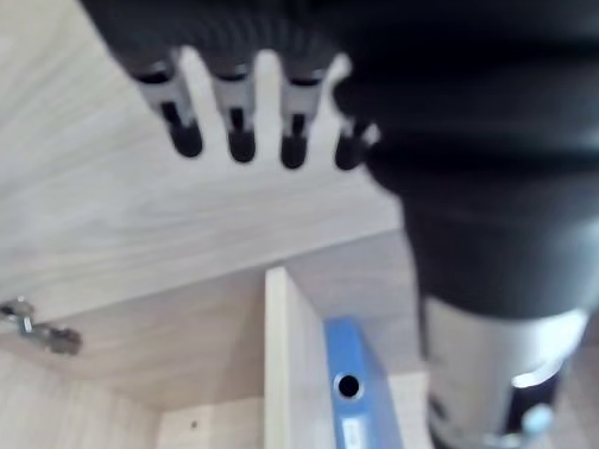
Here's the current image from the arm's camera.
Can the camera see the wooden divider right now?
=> Yes
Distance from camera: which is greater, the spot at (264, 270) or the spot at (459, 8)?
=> The spot at (264, 270)
